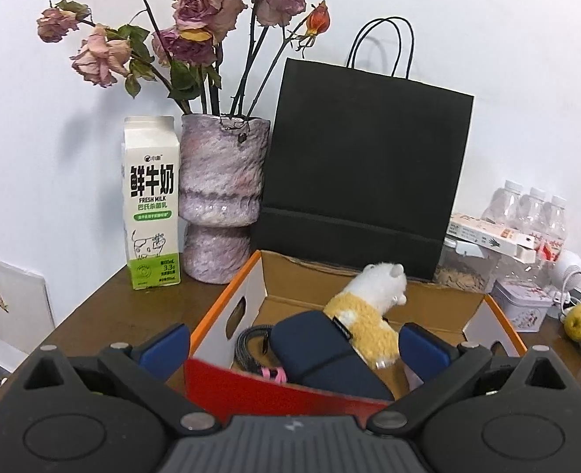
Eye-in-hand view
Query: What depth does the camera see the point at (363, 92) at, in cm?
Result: Its depth is about 37.7 centimeters.
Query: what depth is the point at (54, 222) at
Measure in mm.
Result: About 595 millimeters.
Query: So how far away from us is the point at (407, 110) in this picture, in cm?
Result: Around 37.3 centimeters.
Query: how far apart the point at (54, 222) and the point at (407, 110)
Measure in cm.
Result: approx 72.5 centimeters
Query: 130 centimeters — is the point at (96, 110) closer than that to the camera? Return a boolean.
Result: true
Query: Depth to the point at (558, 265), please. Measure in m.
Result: Around 0.475 meters.
